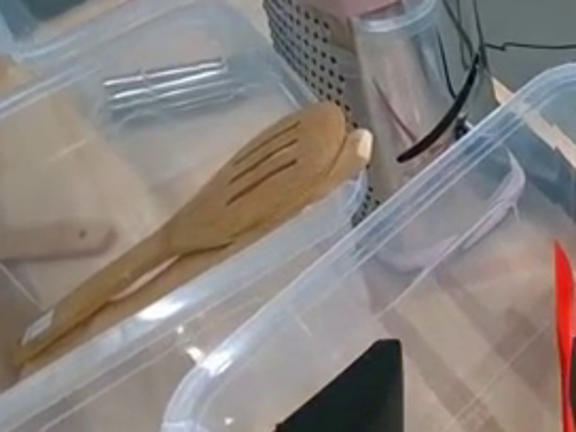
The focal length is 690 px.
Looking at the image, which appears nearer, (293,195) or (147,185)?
(293,195)

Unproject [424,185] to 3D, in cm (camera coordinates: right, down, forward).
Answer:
(5.9, -1.3, 28.8)

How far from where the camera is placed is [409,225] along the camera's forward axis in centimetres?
28.6

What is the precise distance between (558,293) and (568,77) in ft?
0.43

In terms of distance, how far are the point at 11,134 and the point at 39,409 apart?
0.610 ft

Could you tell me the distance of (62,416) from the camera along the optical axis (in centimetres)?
30.0

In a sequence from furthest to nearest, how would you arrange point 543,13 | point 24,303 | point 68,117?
point 543,13 > point 24,303 > point 68,117

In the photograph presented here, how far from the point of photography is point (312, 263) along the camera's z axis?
11.19 inches

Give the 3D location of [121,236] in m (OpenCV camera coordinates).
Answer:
(-0.116, 0.015, 0.531)

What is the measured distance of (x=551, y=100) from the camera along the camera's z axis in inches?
11.86

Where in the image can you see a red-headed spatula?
[566,397]

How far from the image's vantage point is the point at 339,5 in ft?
0.97

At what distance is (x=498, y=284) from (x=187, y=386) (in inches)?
8.87

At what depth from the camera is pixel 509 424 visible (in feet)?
1.18

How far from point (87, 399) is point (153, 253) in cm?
9.0

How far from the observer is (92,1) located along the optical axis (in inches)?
28.83

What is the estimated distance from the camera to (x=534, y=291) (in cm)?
40.1

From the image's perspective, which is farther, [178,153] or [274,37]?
[178,153]
